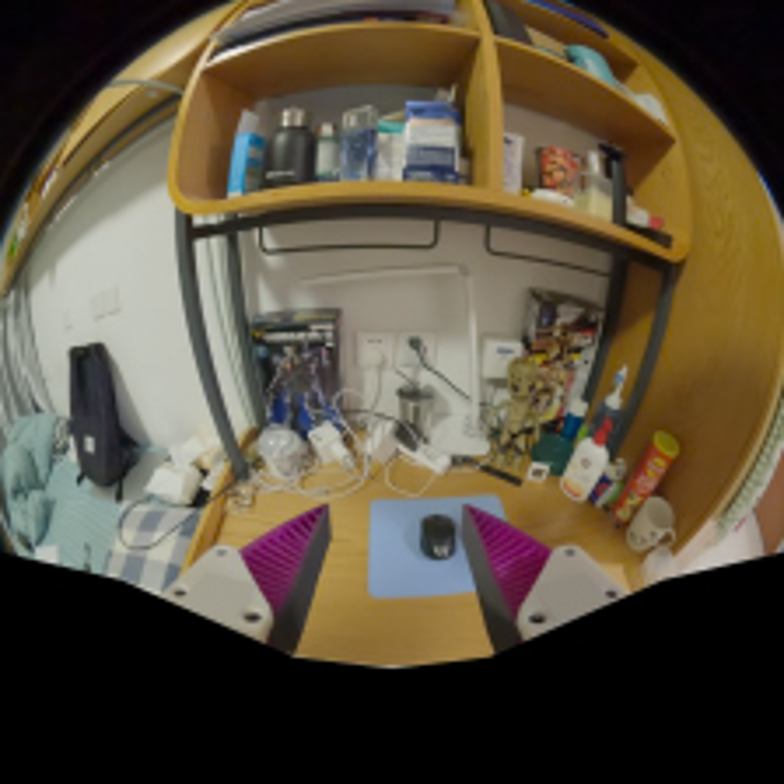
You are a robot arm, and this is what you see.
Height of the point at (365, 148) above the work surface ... 60.7cm
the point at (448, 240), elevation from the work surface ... 45.9cm
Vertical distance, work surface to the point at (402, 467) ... 0.0cm
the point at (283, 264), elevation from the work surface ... 41.4cm
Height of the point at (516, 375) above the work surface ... 20.2cm
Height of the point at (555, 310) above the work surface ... 34.0cm
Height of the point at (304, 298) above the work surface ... 33.3cm
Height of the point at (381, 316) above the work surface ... 28.5cm
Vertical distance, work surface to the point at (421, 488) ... 0.0cm
